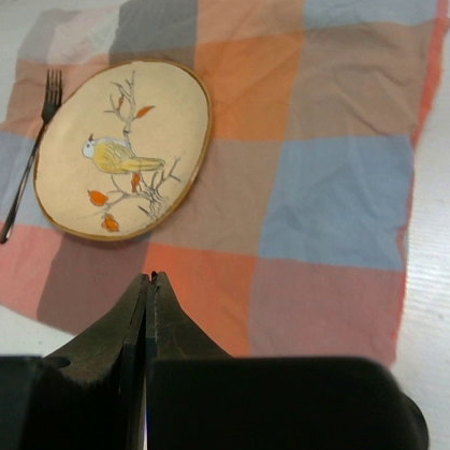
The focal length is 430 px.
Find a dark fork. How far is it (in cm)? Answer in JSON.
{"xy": [53, 84], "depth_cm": 49.8}
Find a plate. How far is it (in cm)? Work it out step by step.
Location: (125, 144)
Endpoints: (92, 239), (151, 61)
Size in pixels = sqrt((151 - 92)^2 + (239 - 61)^2) = 188 px
Physical size: about 19.1 cm
Distance = focal length * physical size / size in pixels = 430 * 19.1 / 188 = 43.7 cm
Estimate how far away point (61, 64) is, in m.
0.497
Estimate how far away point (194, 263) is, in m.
0.353
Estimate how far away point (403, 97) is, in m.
0.309
